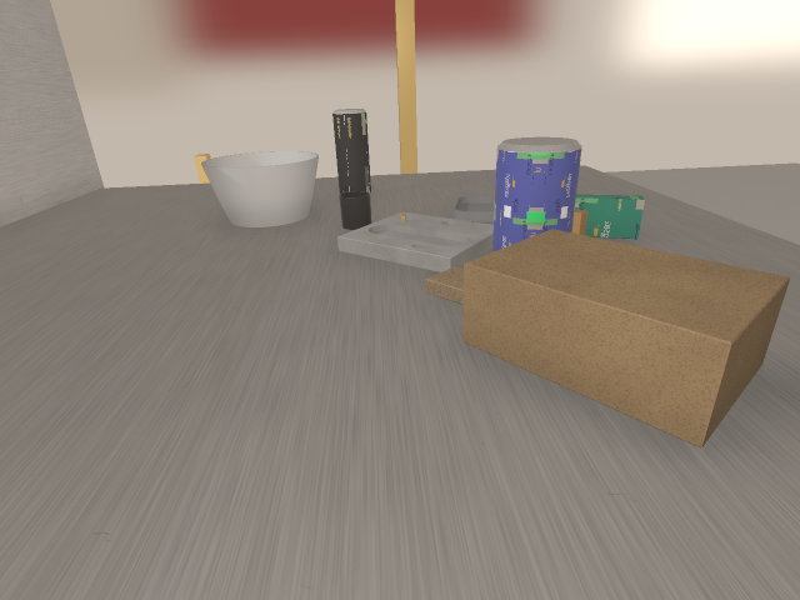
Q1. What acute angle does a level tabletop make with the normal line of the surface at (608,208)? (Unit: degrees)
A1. 0 degrees

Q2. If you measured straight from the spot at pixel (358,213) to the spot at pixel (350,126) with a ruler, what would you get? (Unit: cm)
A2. 20.7 cm

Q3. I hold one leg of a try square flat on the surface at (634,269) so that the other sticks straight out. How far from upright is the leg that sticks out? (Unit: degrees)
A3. 0 degrees

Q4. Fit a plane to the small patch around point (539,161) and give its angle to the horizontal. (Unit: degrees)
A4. 90 degrees

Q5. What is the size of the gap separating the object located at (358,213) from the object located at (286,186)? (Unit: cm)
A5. 5.6 cm

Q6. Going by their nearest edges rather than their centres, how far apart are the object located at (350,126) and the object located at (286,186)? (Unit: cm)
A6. 6.7 cm

